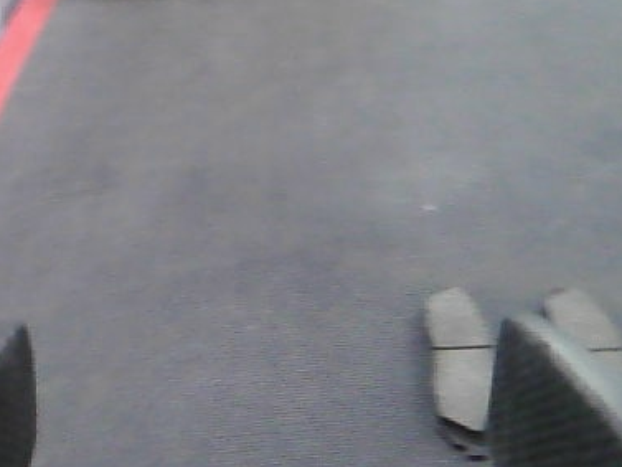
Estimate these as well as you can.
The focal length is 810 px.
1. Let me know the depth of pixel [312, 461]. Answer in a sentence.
From the viewpoint of this photo, pixel [312, 461] is 0.434 metres away.
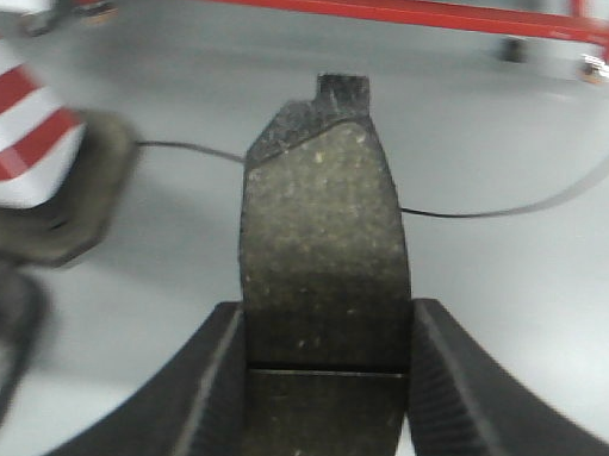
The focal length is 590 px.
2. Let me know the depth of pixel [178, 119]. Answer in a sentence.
From the viewpoint of this photo, pixel [178, 119] is 1.430 metres away.
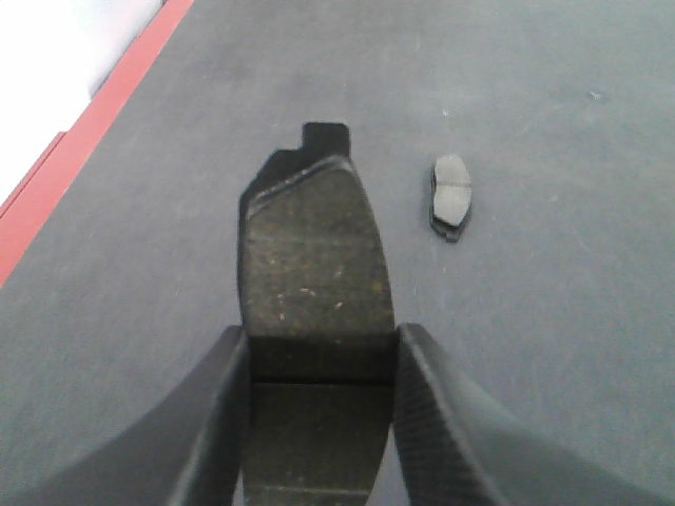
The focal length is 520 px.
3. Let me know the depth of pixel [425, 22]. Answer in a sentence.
From the viewpoint of this photo, pixel [425, 22] is 0.765 metres away.
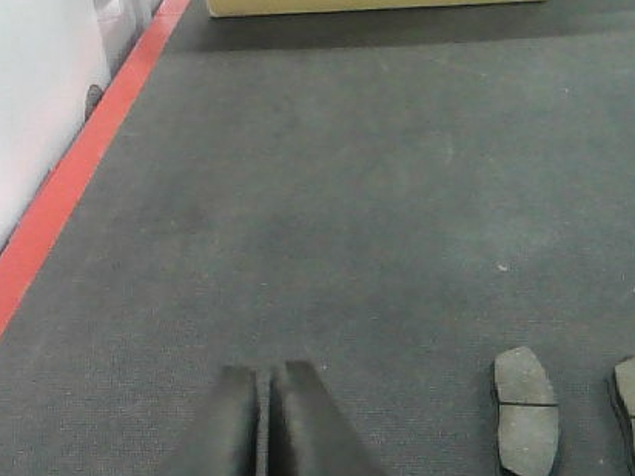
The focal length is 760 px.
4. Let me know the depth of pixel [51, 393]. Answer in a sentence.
From the viewpoint of this photo, pixel [51, 393] is 0.494 metres away.
